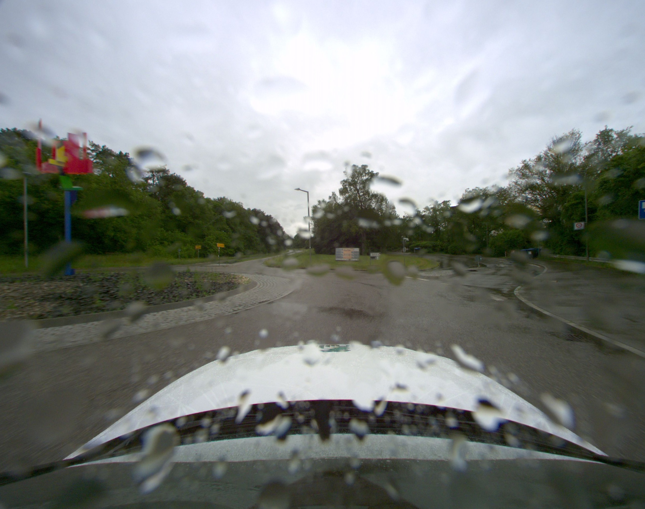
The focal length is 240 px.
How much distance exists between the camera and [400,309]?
22.1 ft

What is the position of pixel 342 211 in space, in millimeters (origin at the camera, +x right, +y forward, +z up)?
(3919, 62046, 10567)

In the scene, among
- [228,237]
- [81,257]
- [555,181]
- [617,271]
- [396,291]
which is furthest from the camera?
[228,237]

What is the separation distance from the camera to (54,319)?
5.13m

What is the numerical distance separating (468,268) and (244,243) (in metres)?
70.9

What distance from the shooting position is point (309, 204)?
26.7 m

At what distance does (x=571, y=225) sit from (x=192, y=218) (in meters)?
66.7

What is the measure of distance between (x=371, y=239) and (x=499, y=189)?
95.7 feet

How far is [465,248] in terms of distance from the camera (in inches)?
2419

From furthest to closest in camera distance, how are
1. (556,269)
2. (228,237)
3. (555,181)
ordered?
(228,237), (555,181), (556,269)

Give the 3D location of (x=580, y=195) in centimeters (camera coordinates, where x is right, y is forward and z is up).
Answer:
(2486, 2368, 555)

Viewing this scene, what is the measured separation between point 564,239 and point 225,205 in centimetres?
7775

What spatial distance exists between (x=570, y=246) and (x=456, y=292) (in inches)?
1116

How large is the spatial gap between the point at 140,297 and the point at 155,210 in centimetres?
3896

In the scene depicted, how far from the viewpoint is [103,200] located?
25336mm

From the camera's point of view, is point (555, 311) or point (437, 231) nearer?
point (555, 311)

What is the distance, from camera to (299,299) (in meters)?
7.92

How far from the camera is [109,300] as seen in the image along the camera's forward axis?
674 cm

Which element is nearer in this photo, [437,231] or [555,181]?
[555,181]

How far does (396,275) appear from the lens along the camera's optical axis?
55.7ft

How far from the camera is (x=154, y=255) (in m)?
37.4

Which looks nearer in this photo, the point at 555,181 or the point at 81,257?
the point at 555,181

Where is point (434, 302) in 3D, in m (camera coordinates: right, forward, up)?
(3.40, 7.61, -1.54)
